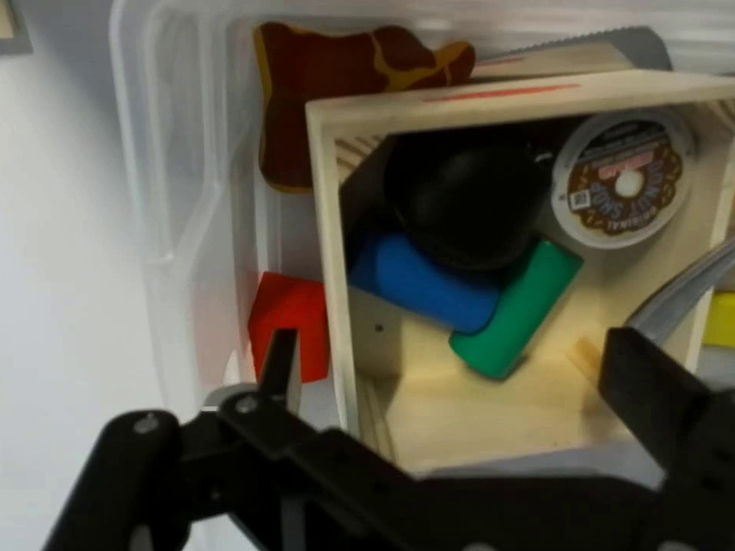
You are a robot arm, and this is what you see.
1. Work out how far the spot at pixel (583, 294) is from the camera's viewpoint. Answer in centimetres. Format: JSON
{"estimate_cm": 26.1}
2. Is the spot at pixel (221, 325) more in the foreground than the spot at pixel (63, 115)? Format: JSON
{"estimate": false}
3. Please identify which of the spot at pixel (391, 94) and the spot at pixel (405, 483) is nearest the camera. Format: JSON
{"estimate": "spot at pixel (405, 483)"}
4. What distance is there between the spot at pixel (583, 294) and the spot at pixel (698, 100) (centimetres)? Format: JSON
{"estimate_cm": 10.9}
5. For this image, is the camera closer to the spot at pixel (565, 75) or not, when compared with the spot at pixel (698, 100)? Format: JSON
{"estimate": false}
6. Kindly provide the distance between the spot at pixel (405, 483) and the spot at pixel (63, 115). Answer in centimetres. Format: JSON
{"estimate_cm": 20.6}
